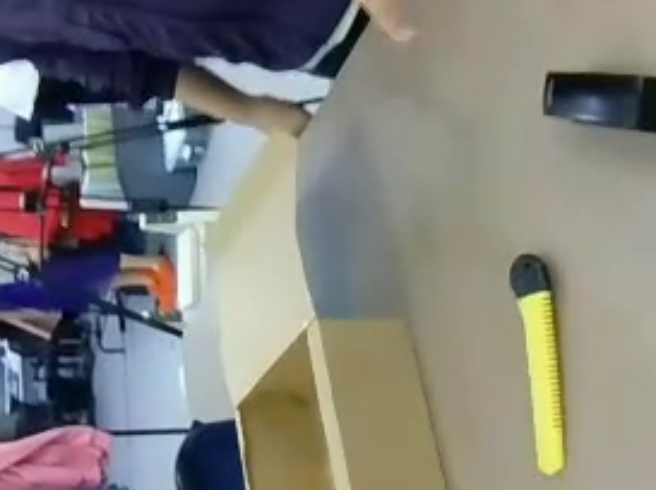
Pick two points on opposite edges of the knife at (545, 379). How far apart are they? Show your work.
Actual size ≈ 14.6 cm
Endpoints: (527, 256), (559, 474)
Size in the image = √((559 − 527)² + (474 − 256)²) = 220 px
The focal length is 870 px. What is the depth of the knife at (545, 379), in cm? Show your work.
Depth = focal length × actual size ÷ size in the image = 870 × 14.6 ÷ 220 = 57.7 cm
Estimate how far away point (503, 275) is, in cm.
61.2
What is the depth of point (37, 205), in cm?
417.7
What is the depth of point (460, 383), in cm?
66.4
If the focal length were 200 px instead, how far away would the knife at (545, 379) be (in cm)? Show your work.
Depth = focal length × actual size ÷ size in the image = 200 × 14.6 ÷ 220 = 13.3 cm
